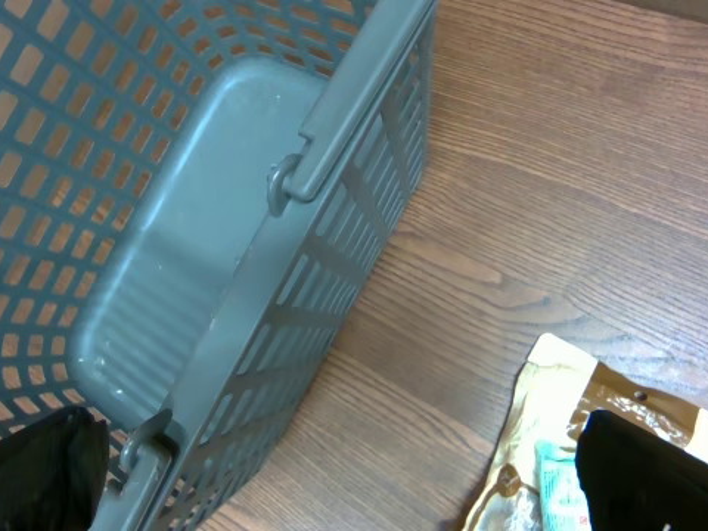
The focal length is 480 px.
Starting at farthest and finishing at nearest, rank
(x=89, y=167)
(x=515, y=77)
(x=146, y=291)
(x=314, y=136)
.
(x=146, y=291), (x=515, y=77), (x=89, y=167), (x=314, y=136)

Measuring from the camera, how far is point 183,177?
465 mm

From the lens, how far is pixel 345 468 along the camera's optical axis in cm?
40.0

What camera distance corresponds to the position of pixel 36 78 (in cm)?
30.7

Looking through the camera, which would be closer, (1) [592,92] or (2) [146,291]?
(1) [592,92]

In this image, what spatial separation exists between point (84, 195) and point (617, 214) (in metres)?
0.433

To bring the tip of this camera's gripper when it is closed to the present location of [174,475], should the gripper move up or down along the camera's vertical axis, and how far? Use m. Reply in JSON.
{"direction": "down", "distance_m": 0.034}

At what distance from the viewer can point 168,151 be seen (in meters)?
0.452

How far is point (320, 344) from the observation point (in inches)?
13.92

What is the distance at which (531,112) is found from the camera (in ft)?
1.359

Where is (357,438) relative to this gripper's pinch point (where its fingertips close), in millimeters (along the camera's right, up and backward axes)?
(8, -111, -307)

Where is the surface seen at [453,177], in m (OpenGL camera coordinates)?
(0.086, 0.076, -0.420)

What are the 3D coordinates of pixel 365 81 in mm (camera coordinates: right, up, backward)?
(3, 57, -150)

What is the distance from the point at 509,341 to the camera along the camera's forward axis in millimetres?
387

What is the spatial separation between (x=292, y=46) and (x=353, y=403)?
0.310 m

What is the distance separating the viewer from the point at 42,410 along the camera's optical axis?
384mm

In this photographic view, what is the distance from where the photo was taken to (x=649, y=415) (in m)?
0.341

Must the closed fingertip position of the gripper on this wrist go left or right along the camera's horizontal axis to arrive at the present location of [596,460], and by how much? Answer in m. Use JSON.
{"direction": "right", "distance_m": 0.050}

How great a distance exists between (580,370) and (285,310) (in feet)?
0.826

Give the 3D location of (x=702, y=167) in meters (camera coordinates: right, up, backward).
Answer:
(0.267, 0.075, -0.377)

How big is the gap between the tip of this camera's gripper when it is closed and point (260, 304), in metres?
0.067

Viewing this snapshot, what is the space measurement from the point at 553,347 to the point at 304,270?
9.62 inches

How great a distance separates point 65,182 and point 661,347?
1.554ft

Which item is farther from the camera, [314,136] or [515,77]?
[515,77]

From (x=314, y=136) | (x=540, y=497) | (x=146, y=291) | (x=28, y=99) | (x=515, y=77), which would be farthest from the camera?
(x=146, y=291)

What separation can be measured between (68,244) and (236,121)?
0.622ft
